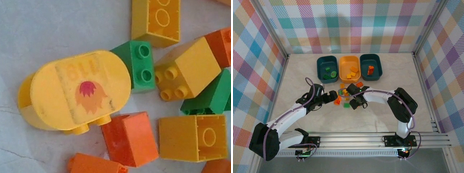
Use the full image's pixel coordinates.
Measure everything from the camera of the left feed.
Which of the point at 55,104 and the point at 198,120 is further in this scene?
the point at 198,120

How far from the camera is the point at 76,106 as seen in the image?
0.155 metres

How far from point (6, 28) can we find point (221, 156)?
0.544 feet

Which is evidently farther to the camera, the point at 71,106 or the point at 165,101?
the point at 165,101

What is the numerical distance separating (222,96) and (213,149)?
1.77 inches

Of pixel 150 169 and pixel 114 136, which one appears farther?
pixel 150 169

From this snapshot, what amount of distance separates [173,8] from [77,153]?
0.129 metres

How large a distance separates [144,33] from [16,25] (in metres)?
0.085

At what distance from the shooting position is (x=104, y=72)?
16.7cm

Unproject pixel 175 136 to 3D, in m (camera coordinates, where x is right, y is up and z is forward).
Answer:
(0.044, -0.037, 0.201)

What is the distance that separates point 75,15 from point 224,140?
0.450 ft

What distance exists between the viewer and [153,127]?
219mm

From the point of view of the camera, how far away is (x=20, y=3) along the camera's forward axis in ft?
0.592

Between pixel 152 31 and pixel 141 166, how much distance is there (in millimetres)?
101

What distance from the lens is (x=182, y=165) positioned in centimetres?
22.9

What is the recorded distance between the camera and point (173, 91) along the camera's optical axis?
0.212 m

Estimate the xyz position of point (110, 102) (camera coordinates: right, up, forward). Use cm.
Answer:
(-0.3, -1.0, 16.6)

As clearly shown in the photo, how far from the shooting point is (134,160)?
169mm

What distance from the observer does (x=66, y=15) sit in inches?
7.70

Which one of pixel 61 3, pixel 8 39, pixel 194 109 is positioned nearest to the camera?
pixel 8 39

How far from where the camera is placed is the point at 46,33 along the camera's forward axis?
0.186 meters

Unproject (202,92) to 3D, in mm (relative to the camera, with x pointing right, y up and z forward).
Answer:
(70, -5, 227)

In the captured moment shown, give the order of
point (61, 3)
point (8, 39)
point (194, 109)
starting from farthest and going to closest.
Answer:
point (194, 109)
point (61, 3)
point (8, 39)
